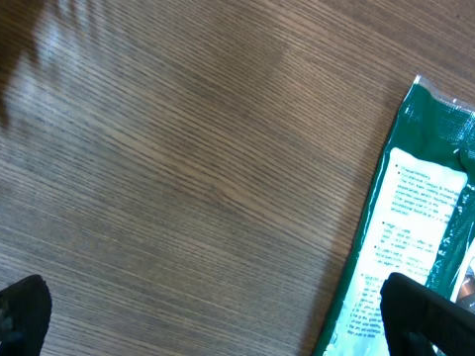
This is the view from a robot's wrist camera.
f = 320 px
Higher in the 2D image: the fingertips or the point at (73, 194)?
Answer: the point at (73, 194)
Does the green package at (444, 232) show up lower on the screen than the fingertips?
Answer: no
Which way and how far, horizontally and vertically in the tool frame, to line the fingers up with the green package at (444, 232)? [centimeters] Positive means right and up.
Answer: (+14.5, -4.8)
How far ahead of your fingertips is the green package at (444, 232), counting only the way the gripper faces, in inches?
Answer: 3.8
